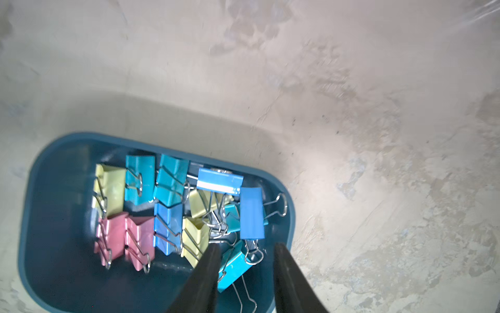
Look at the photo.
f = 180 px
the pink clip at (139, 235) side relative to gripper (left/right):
Left.
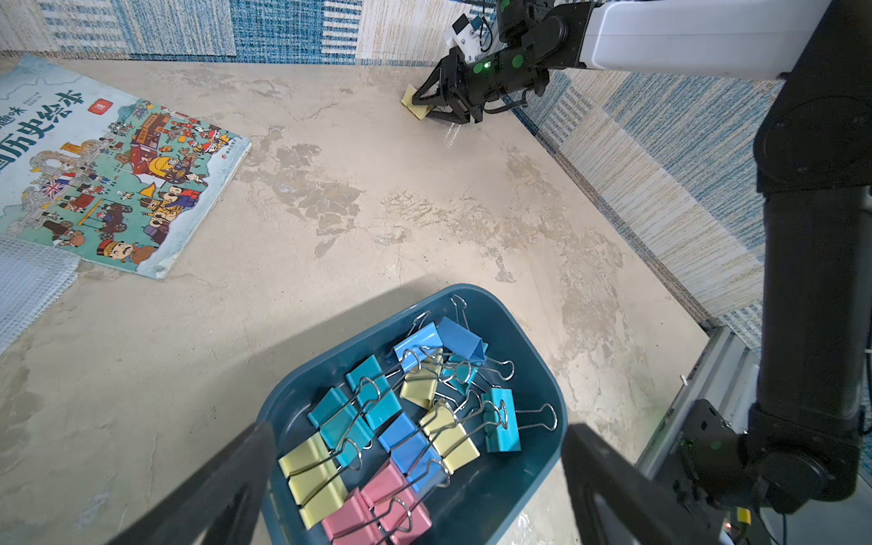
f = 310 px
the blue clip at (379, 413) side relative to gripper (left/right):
Left.
